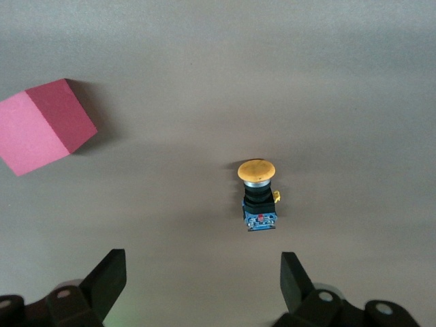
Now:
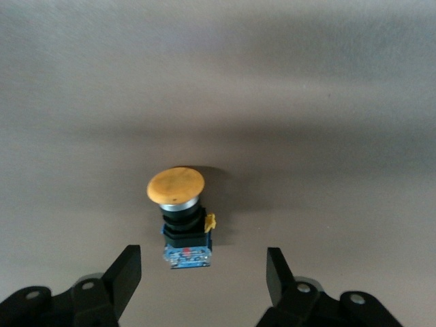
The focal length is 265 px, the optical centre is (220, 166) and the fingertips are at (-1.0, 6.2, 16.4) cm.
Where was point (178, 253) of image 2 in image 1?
[254, 218]
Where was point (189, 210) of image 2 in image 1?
[264, 187]
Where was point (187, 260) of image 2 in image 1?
[260, 224]
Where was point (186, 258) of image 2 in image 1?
[259, 222]
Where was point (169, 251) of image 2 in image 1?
[248, 217]
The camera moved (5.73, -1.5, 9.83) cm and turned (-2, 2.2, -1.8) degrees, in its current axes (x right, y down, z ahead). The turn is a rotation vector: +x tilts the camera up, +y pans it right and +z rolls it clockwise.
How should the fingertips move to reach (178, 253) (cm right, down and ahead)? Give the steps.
In image 1: (254, 218)
Lens distortion: small
Without the rotation = (254, 218) rotated by (2, -2.2, 1.8) degrees = (242, 209)
Shift in x = 242 - 178 = 64 px
Pixels from centre = 242 - 220 = 22 px
Depth = (focal length * move right - pixels from centre * move ahead) / shift = (265 * 5.73 - 22 * 9.83) / 64 = (1518.45 - 216.26) / 64 = 1302.19 / 64 = 20.3 cm
Right of the camera = (x - centre x) * depth / focal length = (178 - 220) * 20.3 / 265 = -3.2 cm
Down from the camera = (y - centre y) * depth / focal length = (253 - 166) * 20.3 / 265 = 6.7 cm
From the fingertips = (right, down, depth) - fingertips = (-3.2, 6.7, 20.3) - (-1.0, 6.2, 16.4) = (-2.2, 0.5, 3.9) cm
Between the fingers? no
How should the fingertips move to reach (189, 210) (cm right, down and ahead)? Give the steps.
In image 1: (264, 187)
Lens distortion: small
Without the rotation = (264, 187) rotated by (2, -2.2, 1.8) degrees = (253, 179)
Shift in x = 253 - 189 = 64 px
Pixels from centre = 253 - 220 = 33 px
Depth = (focal length * move right - pixels from centre * move ahead) / shift = (265 * 5.73 - 33 * 9.83) / 64 = (1518.45 - 324.39) / 64 = 1194.06 / 64 = 18.7 cm
Right of the camera = (x - centre x) * depth / focal length = (189 - 220) * 18.7 / 265 = -2.2 cm
Down from the camera = (y - centre y) * depth / focal length = (210 - 166) * 18.7 / 265 = 3.1 cm
From the fingertips = (right, down, depth) - fingertips = (-2.2, 3.1, 18.7) - (-1.0, 6.2, 16.4) = (-1.2, -3.1, 2.3) cm
Between the fingers? no
